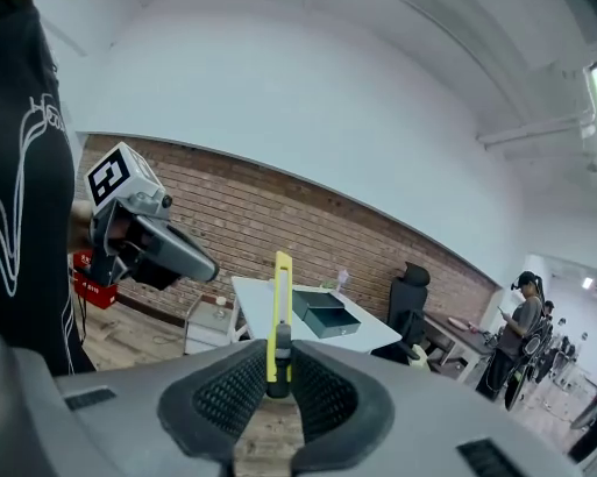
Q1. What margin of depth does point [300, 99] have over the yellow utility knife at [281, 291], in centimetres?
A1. Roughly 90.9 cm farther from the camera.

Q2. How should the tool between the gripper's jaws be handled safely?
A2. Hold it firmly by its body and keep the blade retracted when it isn't cutting.

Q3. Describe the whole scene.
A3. A gripper holds a yellow utility knife upright in a large room with a brick lower wall and a white upper wall. Behind it are a white table with a dark green box on it and a black chair. A person in black stands close by on the left with another handheld device, and more people are off to the right.

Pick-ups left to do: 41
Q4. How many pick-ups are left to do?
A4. 41 pick-ups

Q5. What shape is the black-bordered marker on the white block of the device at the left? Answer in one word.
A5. Square

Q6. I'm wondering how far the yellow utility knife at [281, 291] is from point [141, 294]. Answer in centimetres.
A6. About 165.7 cm.

